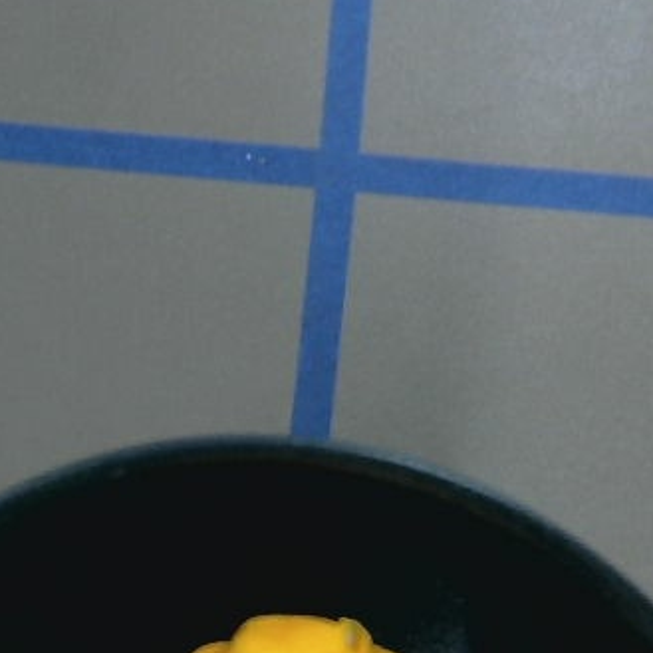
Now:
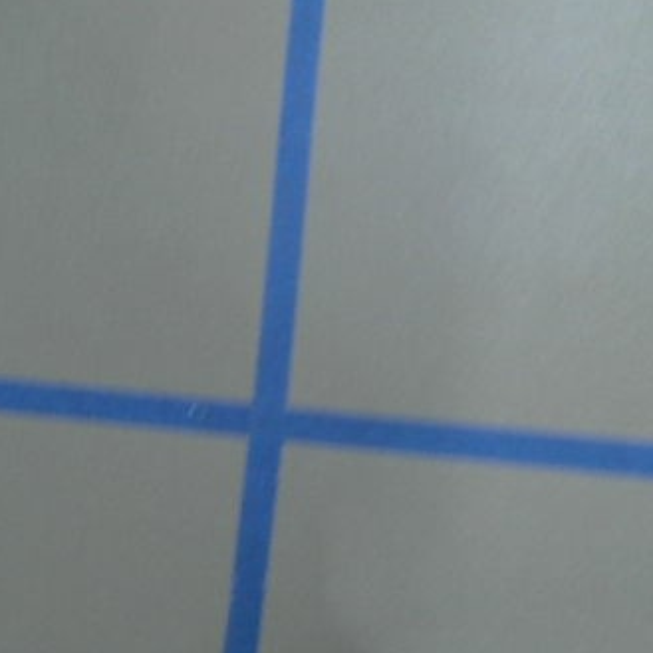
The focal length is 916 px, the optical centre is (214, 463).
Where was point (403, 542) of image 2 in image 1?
[493, 304]
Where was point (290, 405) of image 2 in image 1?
[362, 149]
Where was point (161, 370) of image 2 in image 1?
[212, 110]
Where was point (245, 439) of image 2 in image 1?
[312, 186]
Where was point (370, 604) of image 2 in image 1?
[455, 375]
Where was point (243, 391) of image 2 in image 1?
[307, 137]
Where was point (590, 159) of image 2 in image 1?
out of view
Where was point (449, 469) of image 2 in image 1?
[545, 220]
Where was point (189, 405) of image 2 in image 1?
[245, 151]
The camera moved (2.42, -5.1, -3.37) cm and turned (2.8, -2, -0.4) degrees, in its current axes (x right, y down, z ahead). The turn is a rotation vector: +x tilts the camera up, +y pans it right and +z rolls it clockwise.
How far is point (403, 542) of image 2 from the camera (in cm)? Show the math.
In image 1: (493, 304)
Lens distortion: small
With the camera's turn undone = (493, 304) rotated by (-2.8, 2, 0.4) degrees = (527, 350)
Shift in y = 350 - 542 = -192 px
Pixels from centre = 350 - 463 = -113 px
Depth = (focal length * move down - pixels from centre * move ahead) / shift = (916 * (-5.1) - (-113) * (-3.37)) / (-192) = (-4671.6 - 380.81) / (-192) = -5052.41 / (-192) = 26.3 cm
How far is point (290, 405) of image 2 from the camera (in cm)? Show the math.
In image 1: (362, 149)
Lens distortion: small
With the camera's turn undone = (362, 149) rotated by (-2.8, 2, 0.4) degrees = (394, 198)
Shift in y = 198 - 405 = -207 px
Pixels from centre = 198 - 463 = -265 px
Depth = (focal length * move down - pixels from centre * move ahead) / shift = (916 * (-5.1) - (-265) * (-3.37)) / (-207) = (-4671.6 - 893.05) / (-207) = -5564.65 / (-207) = 26.9 cm
